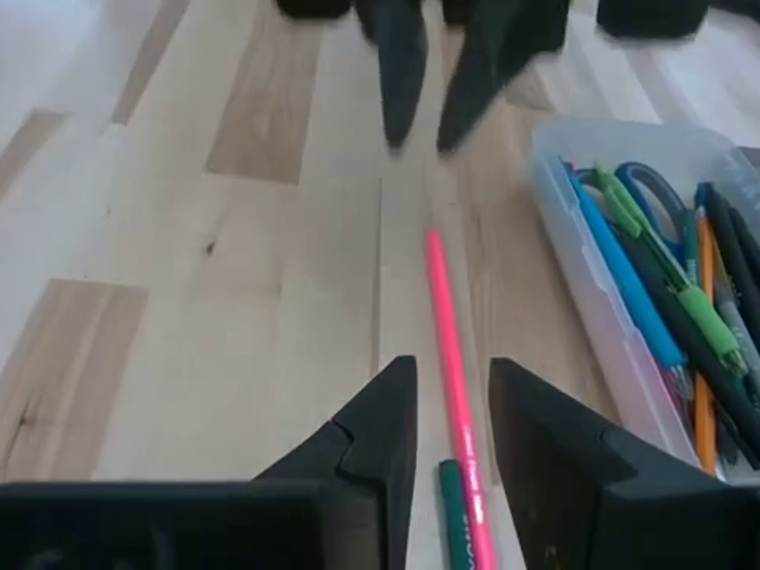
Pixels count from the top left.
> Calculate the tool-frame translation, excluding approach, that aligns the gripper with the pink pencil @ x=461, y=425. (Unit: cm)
1.2 centimeters to the right and 6.6 centimeters down to line up with the pink pencil @ x=461, y=425.
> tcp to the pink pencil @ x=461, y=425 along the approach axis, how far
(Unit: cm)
Around 7.6 centimeters forward.
